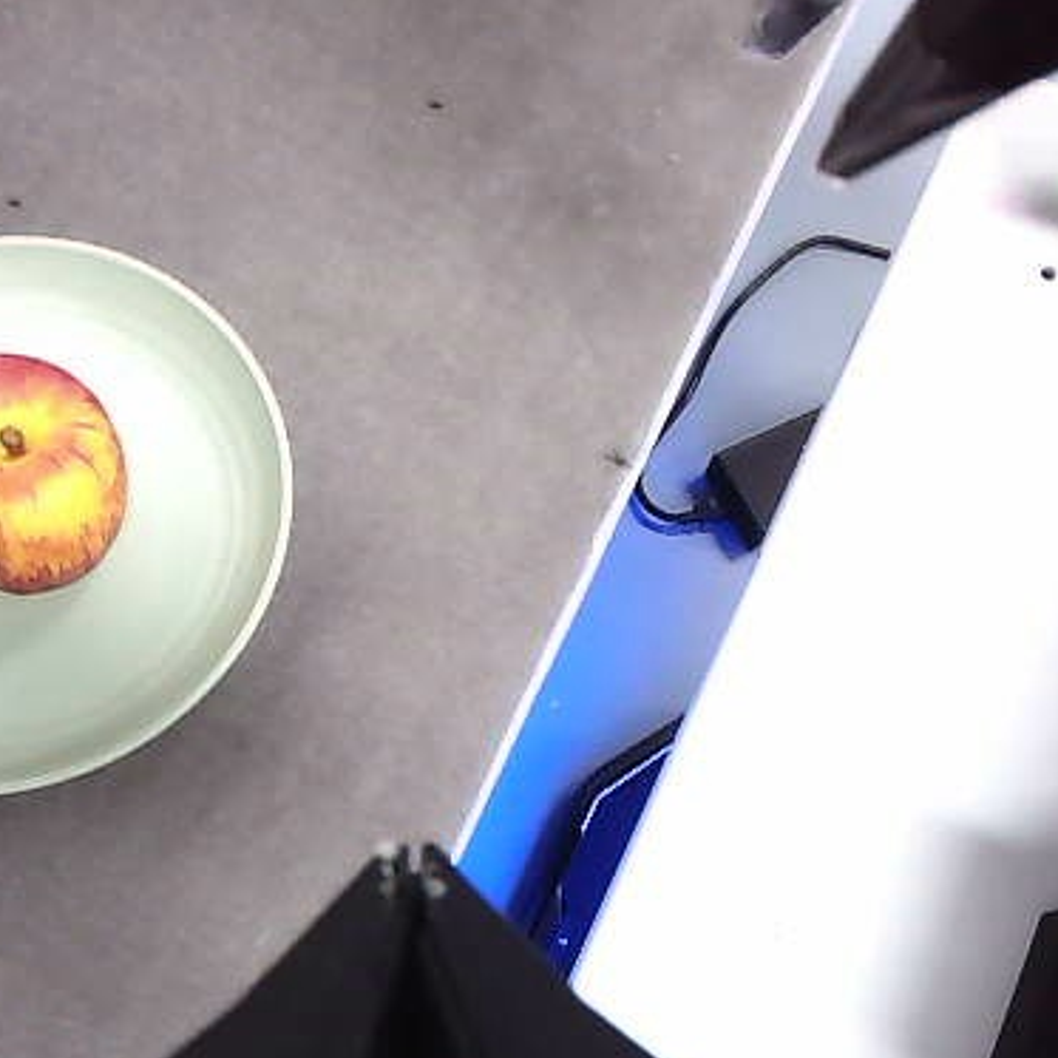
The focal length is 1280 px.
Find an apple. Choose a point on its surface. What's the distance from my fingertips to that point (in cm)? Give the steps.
Where the fingertips would meet: at (409, 888), depth ~ 13.3 cm
Apple: at (12, 483), depth ~ 40.4 cm
Ahead = object depth - fingertip depth = 40.4 - 13.3 = 27.1 cm
Right of the fingertips ~ -12.4 cm
Down from the fingertips ~ -7.2 cm
Straight-line distance = sqrt(ahead**2 + right**2 + down**2) = sqrt(27.1**2 + (-12.4)**2 + (-7.2)**2) = 30.7 cm
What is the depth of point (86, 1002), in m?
0.412
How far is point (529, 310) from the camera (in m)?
0.477
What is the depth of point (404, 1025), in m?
0.113
